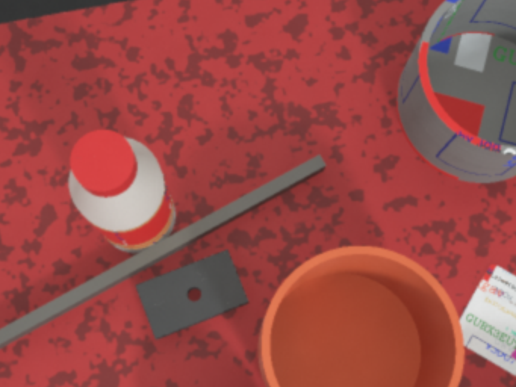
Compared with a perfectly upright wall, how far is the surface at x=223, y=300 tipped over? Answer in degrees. 89
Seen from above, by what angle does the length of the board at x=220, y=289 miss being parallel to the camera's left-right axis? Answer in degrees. 22
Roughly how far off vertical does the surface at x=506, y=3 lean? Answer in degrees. 0
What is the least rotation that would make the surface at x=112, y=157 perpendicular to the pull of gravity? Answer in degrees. 0
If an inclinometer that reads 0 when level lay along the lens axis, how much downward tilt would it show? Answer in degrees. 76
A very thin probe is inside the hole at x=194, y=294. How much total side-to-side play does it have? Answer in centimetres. 0.9
